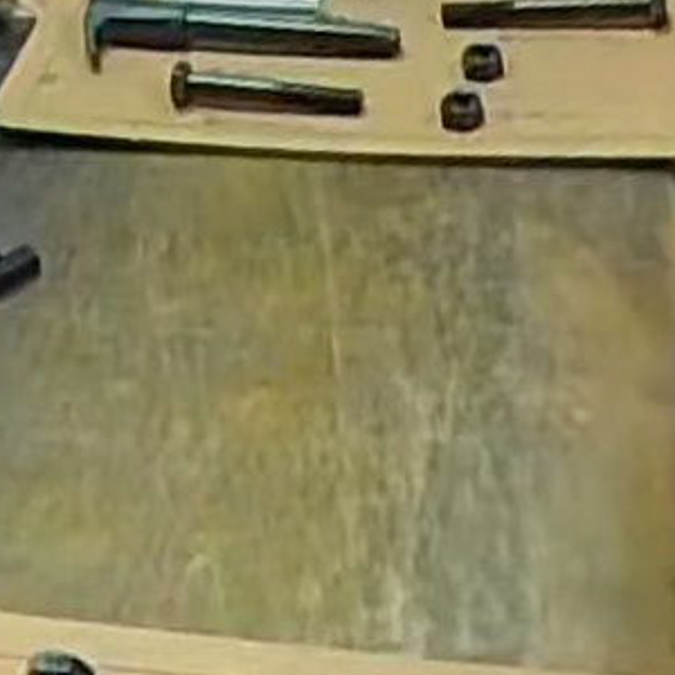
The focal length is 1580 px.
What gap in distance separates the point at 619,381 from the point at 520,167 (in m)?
0.119

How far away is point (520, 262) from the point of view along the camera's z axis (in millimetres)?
549

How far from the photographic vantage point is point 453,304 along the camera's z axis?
21.18 inches

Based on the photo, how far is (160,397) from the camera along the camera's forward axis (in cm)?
51.2

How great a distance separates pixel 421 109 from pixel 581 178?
0.071 metres

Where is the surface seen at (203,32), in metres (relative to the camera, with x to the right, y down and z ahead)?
(-0.056, -0.128, 0.658)

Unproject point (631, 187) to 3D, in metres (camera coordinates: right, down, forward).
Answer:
(0.106, -0.055, 0.579)

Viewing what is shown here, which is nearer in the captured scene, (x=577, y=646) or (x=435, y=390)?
(x=577, y=646)

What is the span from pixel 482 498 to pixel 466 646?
2.14 inches

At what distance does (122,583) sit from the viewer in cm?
45.7

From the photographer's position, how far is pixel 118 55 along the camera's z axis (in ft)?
2.117

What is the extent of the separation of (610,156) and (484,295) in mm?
87

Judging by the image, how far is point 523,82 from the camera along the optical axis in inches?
24.51

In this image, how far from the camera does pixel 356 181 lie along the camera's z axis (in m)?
0.593

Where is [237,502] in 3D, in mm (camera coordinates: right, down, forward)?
(-30, 50, 480)

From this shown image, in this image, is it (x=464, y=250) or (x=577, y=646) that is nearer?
(x=577, y=646)

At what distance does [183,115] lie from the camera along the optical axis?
0.616m

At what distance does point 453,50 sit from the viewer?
25.11 inches

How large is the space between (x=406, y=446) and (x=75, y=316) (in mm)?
133

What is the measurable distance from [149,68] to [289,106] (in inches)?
2.48
